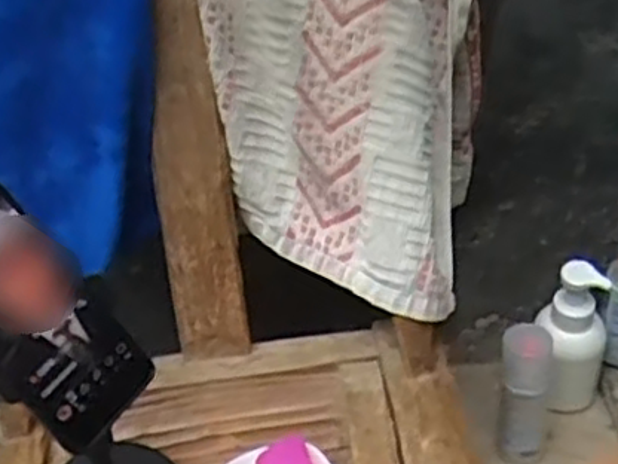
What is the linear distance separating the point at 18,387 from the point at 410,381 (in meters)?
0.34

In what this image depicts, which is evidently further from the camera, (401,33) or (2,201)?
(401,33)

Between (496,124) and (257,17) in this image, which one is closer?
(257,17)

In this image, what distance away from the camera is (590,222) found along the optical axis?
1.02 metres

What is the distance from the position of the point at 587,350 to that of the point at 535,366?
109 millimetres

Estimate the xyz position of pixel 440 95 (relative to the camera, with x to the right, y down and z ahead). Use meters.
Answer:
(0.111, -0.115, 0.772)

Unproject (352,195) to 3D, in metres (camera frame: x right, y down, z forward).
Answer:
(0.036, -0.030, 0.758)

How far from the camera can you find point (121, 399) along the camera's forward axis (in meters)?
0.60

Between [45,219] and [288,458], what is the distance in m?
0.27

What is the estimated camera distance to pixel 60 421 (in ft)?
1.89

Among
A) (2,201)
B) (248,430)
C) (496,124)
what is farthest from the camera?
(496,124)

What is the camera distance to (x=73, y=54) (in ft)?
2.33

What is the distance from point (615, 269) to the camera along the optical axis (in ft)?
3.35

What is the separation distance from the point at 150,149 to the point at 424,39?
0.793 feet

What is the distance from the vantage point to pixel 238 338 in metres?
0.83

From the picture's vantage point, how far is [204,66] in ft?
2.41

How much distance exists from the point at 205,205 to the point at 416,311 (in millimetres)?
196

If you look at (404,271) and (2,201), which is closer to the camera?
(2,201)

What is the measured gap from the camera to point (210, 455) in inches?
30.43

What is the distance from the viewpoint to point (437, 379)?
76.6cm

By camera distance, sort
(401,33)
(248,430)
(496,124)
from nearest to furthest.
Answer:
(401,33) < (248,430) < (496,124)

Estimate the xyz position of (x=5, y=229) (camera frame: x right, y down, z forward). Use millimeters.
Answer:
(-183, -2, 567)

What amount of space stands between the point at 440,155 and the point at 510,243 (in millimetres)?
312
